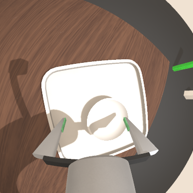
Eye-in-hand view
1. How far into the scene is the bowl at (107, 119), counting from the camera?
175 mm
2. How far into the scene is the tray at (85, 91), counting from the camera?
169 mm
3. How far into the scene is the surface at (54, 145), counting from the camera?
100 mm
4. How far into the scene is the surface at (65, 7), counting from the camera?
159 mm
5. How far into the scene is the surface at (131, 45), counting from the camera?
199 mm
6. How far into the scene is the surface at (179, 68), counting from the camera?
1141 mm
